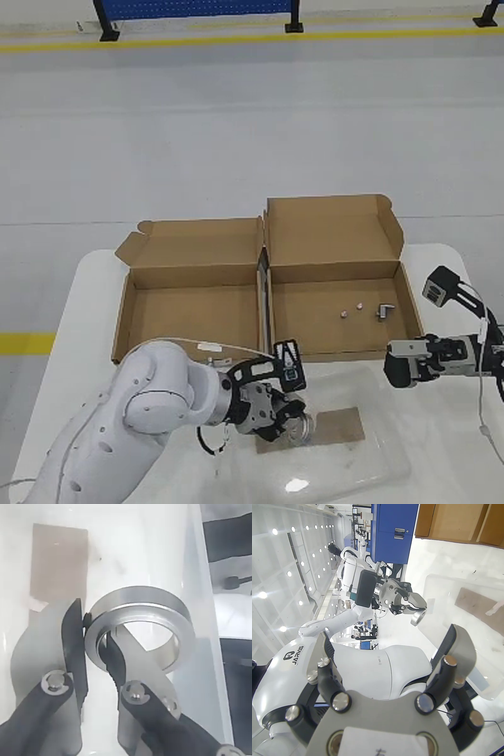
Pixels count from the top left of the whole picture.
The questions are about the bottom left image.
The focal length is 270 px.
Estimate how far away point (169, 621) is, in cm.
12.5
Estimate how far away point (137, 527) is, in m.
0.323
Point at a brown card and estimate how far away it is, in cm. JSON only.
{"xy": [59, 560], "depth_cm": 29.6}
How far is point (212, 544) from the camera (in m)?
0.869
